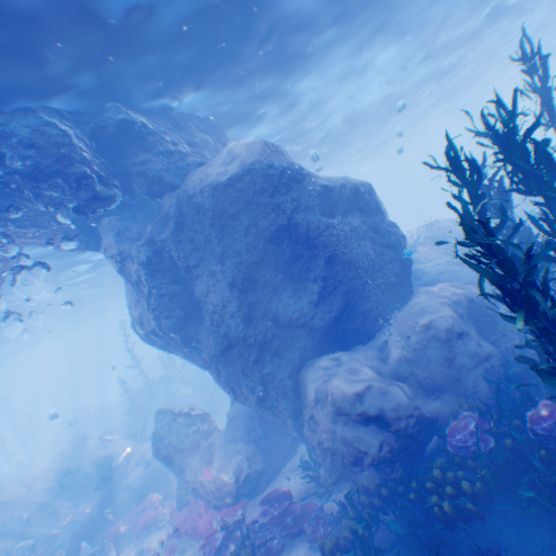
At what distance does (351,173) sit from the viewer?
4792 centimetres

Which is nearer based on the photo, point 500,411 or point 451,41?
point 500,411

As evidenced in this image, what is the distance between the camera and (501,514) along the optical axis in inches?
269

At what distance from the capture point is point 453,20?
1655cm

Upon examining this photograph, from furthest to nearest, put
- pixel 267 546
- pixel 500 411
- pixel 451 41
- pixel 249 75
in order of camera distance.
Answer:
1. pixel 451 41
2. pixel 249 75
3. pixel 267 546
4. pixel 500 411

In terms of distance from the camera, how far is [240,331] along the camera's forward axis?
408 inches

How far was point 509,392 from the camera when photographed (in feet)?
26.9

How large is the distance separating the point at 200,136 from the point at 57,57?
17.3ft

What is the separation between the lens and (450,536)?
7.20 meters

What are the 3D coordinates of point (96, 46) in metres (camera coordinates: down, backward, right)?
(-5.41, -8.36, -4.22)

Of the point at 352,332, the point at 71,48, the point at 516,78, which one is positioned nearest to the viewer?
the point at 71,48

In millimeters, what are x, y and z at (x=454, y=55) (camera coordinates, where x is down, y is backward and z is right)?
(-14341, -21713, 11371)

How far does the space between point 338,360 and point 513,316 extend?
21.5 feet

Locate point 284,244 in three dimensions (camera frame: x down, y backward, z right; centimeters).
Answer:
(-105, -1104, 22)

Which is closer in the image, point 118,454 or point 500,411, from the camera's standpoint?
point 500,411

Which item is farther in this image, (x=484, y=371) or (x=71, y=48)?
(x=484, y=371)

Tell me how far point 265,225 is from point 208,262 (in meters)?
2.00

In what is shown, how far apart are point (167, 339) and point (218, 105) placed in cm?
884

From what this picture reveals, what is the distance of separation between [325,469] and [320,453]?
49 cm

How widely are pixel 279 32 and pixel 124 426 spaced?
27307mm

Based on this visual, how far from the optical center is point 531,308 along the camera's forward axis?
4275 millimetres

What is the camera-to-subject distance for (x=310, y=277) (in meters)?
11.3

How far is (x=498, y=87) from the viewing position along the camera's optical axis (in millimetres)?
41430
